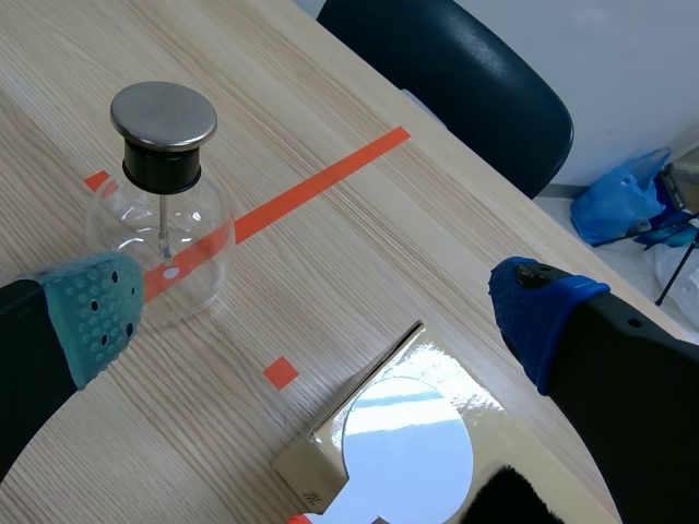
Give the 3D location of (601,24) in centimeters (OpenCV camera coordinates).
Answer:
(64.2, -61.8, 110.6)

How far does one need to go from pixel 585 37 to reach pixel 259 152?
3.649ft

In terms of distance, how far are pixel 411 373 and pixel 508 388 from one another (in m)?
0.181

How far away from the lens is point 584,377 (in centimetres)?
8.2

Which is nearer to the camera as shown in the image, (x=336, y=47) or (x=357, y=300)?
(x=357, y=300)

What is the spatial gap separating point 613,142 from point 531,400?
58.84 inches

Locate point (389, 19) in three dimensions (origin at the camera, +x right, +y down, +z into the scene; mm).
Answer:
(48, -356, 626)

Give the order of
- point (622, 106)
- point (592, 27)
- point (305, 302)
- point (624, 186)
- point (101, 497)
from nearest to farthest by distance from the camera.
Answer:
1. point (101, 497)
2. point (305, 302)
3. point (592, 27)
4. point (622, 106)
5. point (624, 186)

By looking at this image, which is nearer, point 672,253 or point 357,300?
point 357,300

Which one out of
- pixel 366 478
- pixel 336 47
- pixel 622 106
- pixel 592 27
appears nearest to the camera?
pixel 366 478

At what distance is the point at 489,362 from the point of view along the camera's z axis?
1.246 ft

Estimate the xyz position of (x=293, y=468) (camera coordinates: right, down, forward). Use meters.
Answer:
(-0.036, 0.119, 0.242)

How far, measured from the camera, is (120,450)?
25.9 centimetres

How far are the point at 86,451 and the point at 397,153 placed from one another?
40.2 centimetres

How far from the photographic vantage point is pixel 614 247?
180.6cm

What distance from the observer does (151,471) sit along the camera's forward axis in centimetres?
25.8

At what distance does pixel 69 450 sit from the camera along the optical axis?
0.250 meters

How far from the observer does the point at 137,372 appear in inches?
11.23

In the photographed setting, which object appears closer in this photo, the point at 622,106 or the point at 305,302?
the point at 305,302

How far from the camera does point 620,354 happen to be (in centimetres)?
7.2

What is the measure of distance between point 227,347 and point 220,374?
2.1 cm

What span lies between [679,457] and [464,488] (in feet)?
0.543

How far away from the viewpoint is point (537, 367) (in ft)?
0.313
